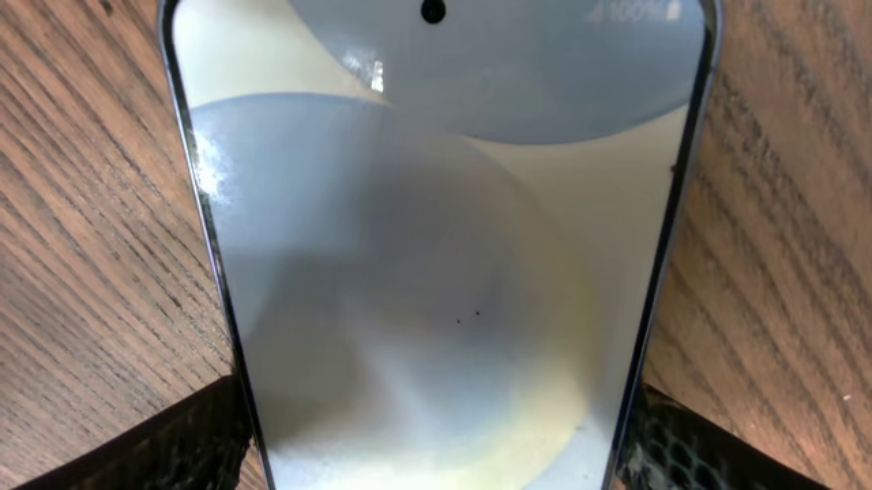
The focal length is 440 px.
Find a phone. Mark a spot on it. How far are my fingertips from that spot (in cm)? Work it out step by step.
Where the fingertips would meet: at (432, 401), depth ~ 9.5 cm
Phone: at (440, 142), depth ~ 6.6 cm
Forward = object depth - fingertip depth = 6.6 - 9.5 = -2.9 cm
Right of the fingertips ~ 0.1 cm
Down from the fingertips ~ -4.9 cm
Distance = sqrt(forward**2 + right**2 + down**2) = sqrt((-2.9)**2 + 0.1**2 + (-4.9)**2) = 5.7 cm
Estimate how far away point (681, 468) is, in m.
0.07
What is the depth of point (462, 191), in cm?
6.9
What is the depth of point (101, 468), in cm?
5.8
